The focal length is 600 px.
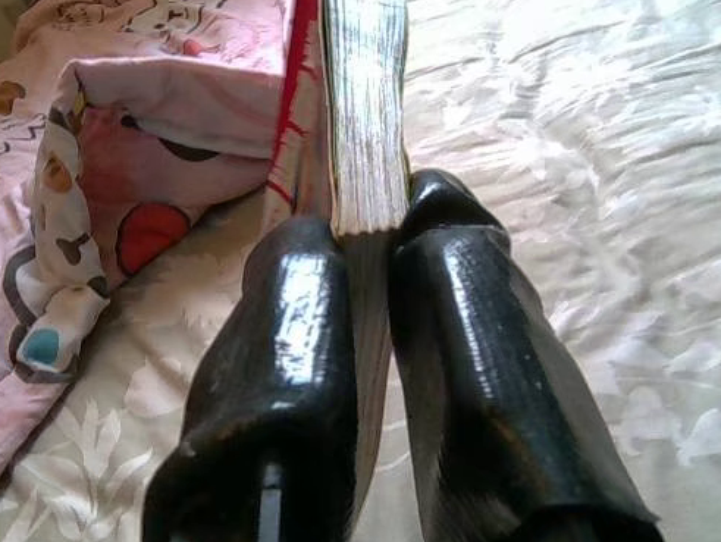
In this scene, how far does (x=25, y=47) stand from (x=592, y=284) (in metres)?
1.058

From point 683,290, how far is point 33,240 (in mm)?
436

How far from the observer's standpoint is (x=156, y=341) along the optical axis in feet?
1.273

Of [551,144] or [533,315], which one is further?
[551,144]

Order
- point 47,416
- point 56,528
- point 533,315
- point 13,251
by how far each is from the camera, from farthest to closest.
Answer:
point 13,251 > point 47,416 > point 56,528 > point 533,315

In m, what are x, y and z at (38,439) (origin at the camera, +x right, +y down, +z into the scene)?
(-0.197, 0.103, 0.348)

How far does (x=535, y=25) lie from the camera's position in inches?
23.75

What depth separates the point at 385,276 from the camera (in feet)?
0.259

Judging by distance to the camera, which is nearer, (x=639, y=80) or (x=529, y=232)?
(x=529, y=232)

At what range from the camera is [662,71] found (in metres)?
0.481

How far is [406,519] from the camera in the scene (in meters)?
0.258

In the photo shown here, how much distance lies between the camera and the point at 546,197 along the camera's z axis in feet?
1.324

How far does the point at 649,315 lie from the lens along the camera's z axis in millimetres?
310

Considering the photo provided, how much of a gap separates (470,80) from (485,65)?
0.029 m

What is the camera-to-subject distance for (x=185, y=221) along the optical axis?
0.468 meters

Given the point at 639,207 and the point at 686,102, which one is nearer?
the point at 639,207

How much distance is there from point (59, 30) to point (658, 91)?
0.960 metres

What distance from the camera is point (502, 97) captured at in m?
0.517

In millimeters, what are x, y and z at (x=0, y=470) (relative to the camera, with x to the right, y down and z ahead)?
(-208, 115, 328)

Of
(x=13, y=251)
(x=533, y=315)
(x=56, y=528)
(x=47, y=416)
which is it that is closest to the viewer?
(x=533, y=315)

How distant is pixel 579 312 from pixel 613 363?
0.038 m

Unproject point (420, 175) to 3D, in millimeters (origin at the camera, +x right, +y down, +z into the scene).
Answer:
(9, -14, 87)
